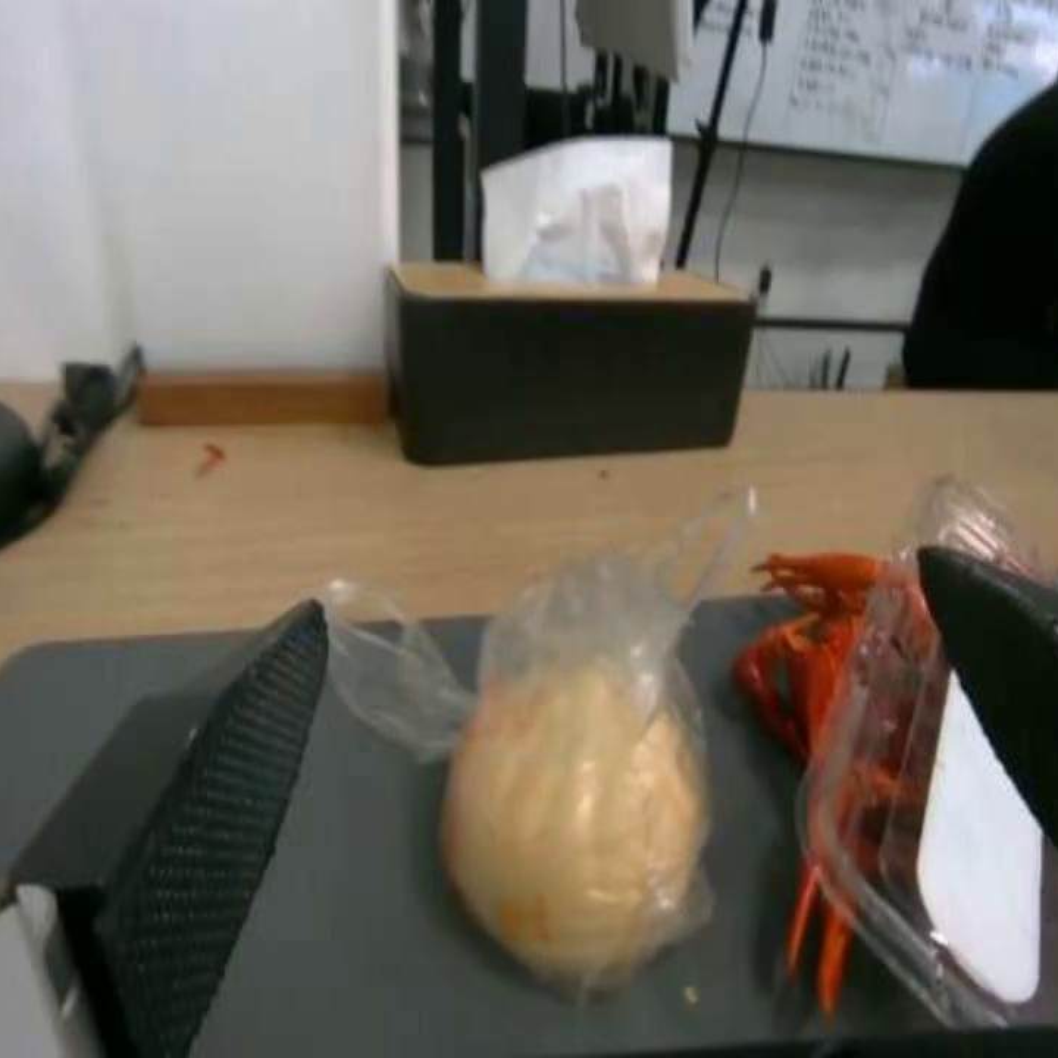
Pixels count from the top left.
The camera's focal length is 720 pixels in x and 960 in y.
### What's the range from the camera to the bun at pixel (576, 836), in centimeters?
Around 18.3 centimeters.

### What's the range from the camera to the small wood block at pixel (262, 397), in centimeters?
Around 45.7 centimeters.

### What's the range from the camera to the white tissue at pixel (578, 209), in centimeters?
Around 46.4 centimeters.

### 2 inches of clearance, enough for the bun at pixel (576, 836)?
No.

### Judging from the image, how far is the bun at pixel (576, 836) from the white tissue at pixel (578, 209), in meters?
Around 0.356 meters.

